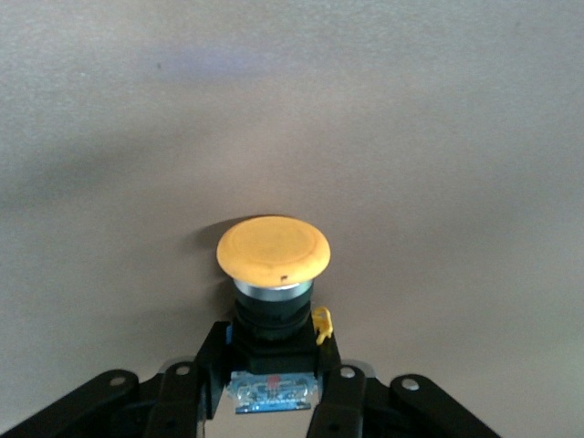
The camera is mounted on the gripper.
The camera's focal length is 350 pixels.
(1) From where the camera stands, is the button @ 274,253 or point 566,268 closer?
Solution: the button @ 274,253
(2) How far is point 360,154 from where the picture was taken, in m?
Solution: 0.133 m
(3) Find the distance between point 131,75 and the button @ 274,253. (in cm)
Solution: 7.0 cm
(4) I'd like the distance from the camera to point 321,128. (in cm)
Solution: 12.6 cm
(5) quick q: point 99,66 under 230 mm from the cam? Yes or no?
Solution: yes
